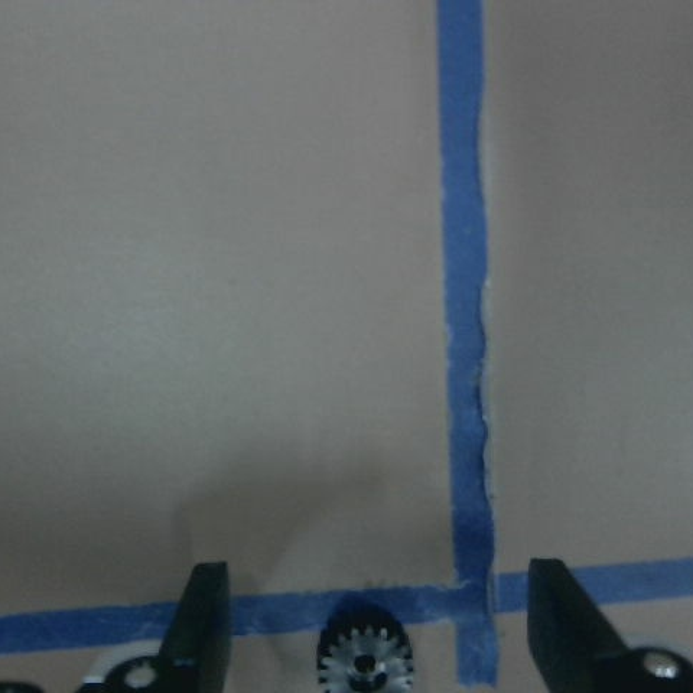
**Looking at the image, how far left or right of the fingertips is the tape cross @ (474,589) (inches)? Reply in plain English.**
The lateral shift required before the jaws line up with the tape cross @ (474,589) is 0.9 inches to the right.

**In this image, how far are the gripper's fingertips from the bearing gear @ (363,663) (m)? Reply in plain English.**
Straight-line range from the fingertips to the bearing gear @ (363,663): 0.017 meters.

